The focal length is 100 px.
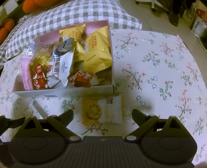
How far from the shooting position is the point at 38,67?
0.535ft

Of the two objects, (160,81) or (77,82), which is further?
(160,81)

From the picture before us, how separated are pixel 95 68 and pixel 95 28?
0.150 meters

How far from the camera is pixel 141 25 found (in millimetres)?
257

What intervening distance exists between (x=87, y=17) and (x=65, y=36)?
0.369 feet

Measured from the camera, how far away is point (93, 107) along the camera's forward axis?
163mm

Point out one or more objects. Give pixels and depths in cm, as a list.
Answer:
- lemon-slice snack packet [102, 111]: 15.7 cm
- round table [161, 72]: 19.0 cm

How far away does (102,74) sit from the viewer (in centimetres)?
16.7

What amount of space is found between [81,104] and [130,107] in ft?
0.297

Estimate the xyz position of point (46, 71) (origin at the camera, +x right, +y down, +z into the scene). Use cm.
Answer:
(-11.0, -3.2, 16.6)

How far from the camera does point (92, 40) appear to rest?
6.85 inches

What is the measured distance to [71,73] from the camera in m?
0.170

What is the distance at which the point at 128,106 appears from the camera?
0.169 metres

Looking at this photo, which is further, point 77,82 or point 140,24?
point 140,24

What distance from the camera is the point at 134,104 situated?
16.9 cm

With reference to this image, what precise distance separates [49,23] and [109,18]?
0.655 ft

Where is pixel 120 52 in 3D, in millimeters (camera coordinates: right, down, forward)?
(43, -84, 218)
